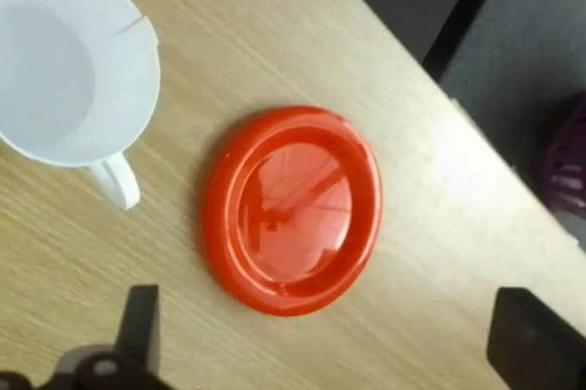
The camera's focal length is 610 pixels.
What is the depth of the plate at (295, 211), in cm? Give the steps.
True size ≈ 13.0 cm
Edge pixels: (290, 106), (290, 316)
Size in the image = 316 − 106 = 210 px
Distance from the camera = focal length × true size / size in the image = 610 × 13.0 / 210 = 37.8 cm
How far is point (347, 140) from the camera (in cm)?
39.0
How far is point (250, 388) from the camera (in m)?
0.394
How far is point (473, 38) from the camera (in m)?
0.656
